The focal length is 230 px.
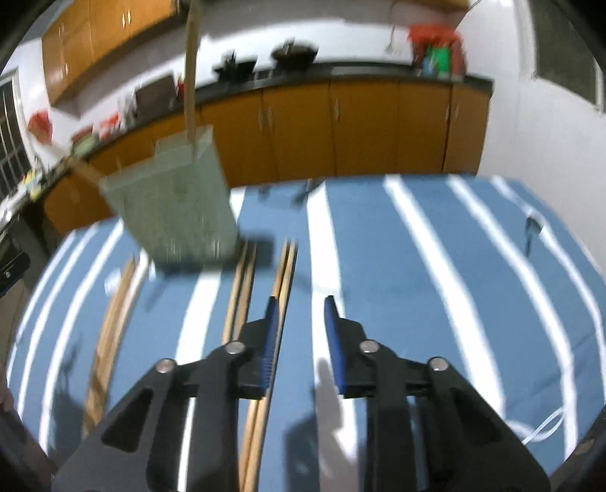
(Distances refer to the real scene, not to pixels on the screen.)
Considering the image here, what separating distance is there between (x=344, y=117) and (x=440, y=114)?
664 mm

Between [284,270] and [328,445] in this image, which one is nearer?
[328,445]

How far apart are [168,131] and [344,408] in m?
1.622

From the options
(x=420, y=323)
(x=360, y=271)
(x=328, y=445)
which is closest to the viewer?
(x=328, y=445)

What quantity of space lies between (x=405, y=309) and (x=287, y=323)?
0.115m

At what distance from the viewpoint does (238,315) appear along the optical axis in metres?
0.217

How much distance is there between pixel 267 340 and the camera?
8.8 cm

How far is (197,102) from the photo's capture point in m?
1.095

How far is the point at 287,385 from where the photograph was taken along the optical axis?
167mm

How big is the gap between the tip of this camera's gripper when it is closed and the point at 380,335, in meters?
0.101

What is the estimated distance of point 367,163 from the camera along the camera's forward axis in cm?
143.1

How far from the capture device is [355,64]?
137.1 centimetres

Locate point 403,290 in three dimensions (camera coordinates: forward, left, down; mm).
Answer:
(220, -104, 44)

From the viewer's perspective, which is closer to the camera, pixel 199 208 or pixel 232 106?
pixel 199 208

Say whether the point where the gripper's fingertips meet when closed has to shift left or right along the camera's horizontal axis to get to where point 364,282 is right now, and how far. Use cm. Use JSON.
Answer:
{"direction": "right", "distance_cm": 6.4}

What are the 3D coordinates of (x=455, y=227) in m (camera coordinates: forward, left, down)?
(0.278, -0.218, -0.028)

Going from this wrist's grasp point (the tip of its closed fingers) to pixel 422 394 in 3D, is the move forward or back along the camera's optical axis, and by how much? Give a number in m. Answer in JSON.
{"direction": "back", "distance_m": 0.067}

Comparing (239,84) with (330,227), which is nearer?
(330,227)

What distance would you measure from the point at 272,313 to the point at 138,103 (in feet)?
7.562

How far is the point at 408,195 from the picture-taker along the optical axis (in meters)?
0.341

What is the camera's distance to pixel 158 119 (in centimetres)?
111.7

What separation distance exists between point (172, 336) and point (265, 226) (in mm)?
189

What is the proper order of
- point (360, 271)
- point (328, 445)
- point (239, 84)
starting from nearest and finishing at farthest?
point (328, 445)
point (360, 271)
point (239, 84)

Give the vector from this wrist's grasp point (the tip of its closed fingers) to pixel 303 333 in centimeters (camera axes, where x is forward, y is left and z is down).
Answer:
(7.2, -0.1, 4.2)

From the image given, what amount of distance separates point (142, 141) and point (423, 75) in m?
1.911

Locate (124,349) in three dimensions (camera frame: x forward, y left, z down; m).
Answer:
(0.193, 0.208, 0.121)

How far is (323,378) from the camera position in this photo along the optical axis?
0.551 ft
